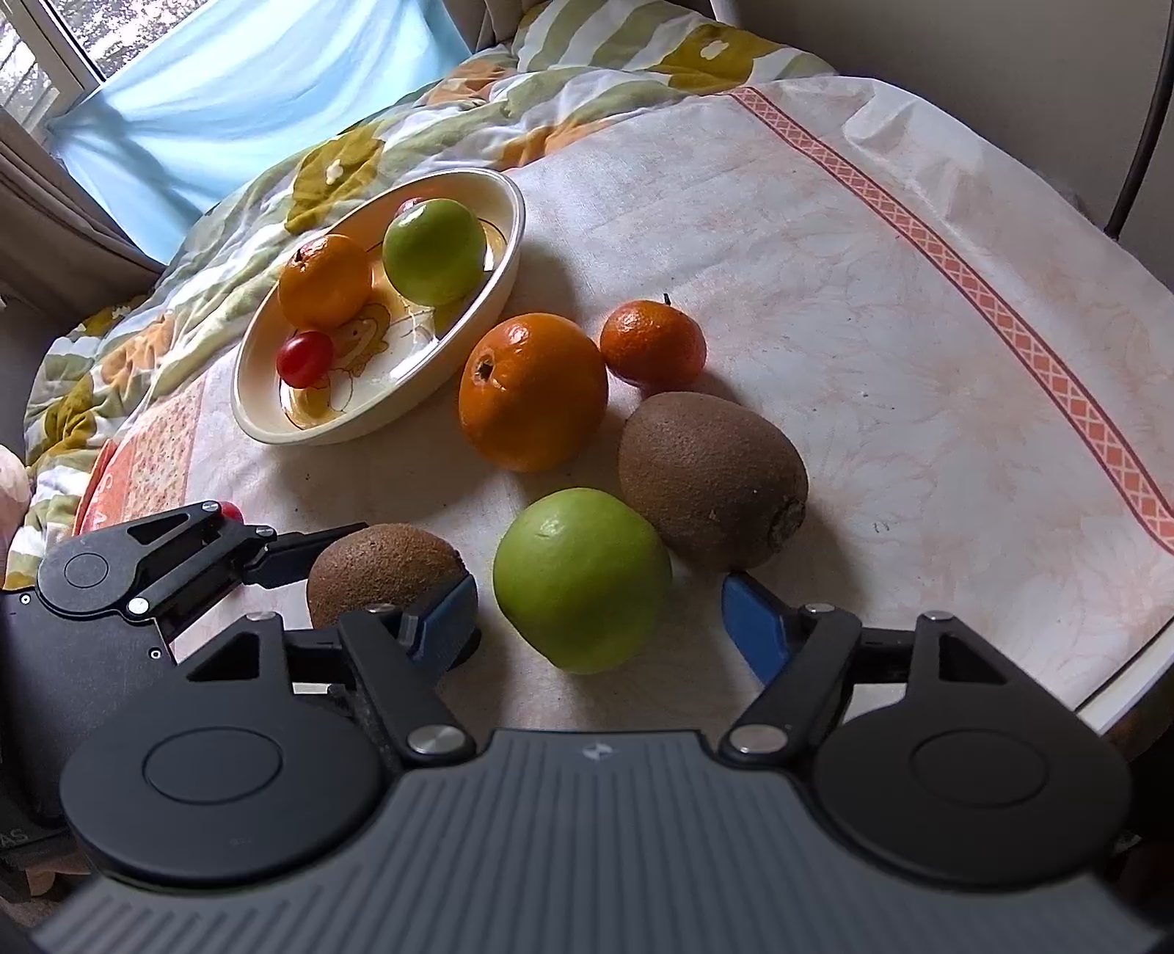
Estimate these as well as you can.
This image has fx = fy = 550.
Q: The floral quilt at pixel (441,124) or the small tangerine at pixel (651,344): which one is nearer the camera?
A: the small tangerine
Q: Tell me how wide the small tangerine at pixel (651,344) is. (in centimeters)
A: 4.0 centimeters
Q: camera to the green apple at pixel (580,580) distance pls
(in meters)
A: 0.122 meters
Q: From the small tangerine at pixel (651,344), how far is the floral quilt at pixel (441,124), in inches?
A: 31.0 inches
